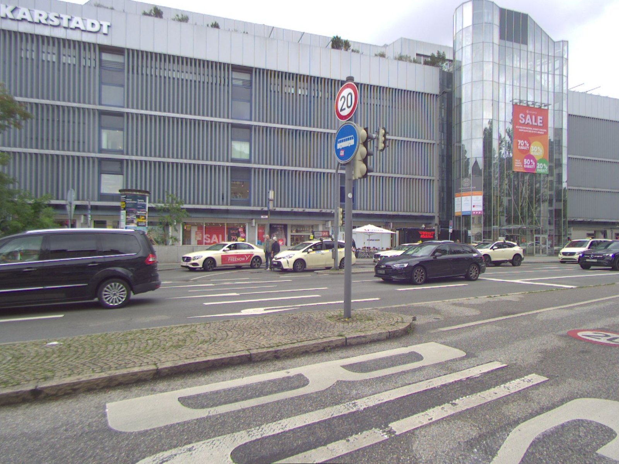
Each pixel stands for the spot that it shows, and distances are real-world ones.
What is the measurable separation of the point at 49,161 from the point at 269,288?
30162mm

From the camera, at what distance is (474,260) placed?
48.4 ft

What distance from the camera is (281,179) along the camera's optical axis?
3793 centimetres

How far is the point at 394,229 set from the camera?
37936 mm

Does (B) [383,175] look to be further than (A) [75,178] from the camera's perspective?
Yes

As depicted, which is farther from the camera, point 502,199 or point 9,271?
point 502,199

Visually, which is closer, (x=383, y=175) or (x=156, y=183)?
(x=156, y=183)

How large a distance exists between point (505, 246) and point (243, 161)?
930 inches

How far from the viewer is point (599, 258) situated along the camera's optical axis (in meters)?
20.9

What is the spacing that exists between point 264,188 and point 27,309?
1201 inches

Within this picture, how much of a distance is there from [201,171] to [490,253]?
84.1ft

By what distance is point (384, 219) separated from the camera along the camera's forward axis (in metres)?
43.2

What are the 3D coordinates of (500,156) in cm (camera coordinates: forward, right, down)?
(3945, 1985, -752)

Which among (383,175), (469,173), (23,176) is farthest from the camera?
(383,175)

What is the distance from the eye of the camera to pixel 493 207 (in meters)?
39.4

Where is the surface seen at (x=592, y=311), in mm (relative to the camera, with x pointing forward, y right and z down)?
(7285, 5448, 1467)

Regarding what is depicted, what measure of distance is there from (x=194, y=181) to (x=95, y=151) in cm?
828

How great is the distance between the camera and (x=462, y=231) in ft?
132

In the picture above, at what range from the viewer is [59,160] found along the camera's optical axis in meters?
32.3

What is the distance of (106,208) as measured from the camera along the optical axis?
33.6 m

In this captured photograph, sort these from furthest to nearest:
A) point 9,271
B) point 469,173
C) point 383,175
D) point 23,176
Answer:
point 383,175 → point 469,173 → point 23,176 → point 9,271

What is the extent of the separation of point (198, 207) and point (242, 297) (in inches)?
1111

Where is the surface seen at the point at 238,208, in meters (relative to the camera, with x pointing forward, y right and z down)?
(37.16, -6.96, -2.16)
